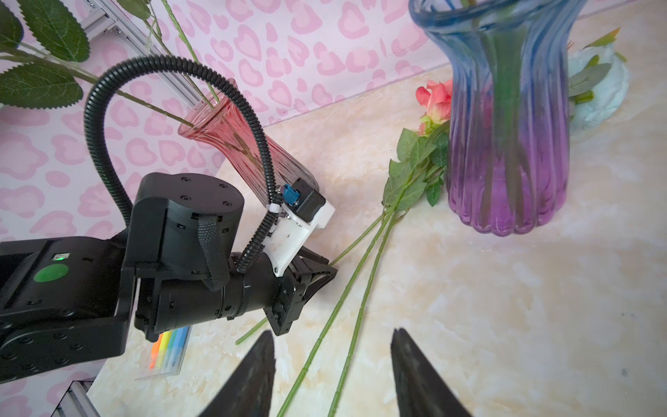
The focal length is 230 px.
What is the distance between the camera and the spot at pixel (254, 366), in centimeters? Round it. It's 7 centimeters away.
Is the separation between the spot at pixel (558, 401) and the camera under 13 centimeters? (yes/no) no
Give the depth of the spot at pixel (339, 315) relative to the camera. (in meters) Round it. That's 0.30 meters.
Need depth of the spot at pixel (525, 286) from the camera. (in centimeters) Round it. Approximately 22 centimeters.
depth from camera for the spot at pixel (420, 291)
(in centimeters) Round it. Roughly 27 centimeters from the viewpoint.
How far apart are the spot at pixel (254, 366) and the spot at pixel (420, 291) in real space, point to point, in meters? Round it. Roughly 0.23 meters.
